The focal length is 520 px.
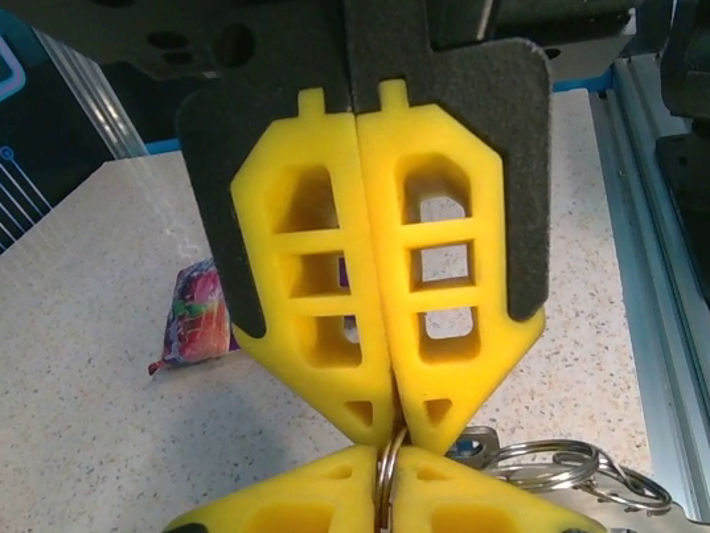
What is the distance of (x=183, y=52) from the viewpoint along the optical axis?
0.306 feet

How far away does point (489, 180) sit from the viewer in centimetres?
7.0

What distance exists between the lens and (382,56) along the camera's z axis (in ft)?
0.218

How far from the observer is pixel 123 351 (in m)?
0.437

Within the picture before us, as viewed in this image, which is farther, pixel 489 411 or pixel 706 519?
pixel 489 411

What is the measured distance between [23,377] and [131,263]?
0.149 m

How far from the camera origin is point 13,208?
695mm

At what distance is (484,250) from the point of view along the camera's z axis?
7.4cm

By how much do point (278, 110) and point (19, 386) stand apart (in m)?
0.475

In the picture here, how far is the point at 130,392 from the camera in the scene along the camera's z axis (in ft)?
1.296

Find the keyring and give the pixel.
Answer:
(385, 460)

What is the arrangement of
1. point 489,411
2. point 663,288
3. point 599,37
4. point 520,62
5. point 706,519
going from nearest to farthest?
point 520,62 → point 599,37 → point 706,519 → point 489,411 → point 663,288

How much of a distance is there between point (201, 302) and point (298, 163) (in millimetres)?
348

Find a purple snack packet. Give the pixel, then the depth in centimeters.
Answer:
(198,315), 39.1 centimeters

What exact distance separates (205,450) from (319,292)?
28.7cm

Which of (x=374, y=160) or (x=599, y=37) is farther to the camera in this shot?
(x=599, y=37)

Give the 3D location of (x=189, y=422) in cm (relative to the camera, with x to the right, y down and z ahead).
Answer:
(-11.3, 10.7, 35.4)

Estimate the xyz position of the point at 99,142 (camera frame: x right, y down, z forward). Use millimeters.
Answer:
(-400, -195, 828)

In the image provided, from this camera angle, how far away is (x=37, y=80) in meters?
0.740
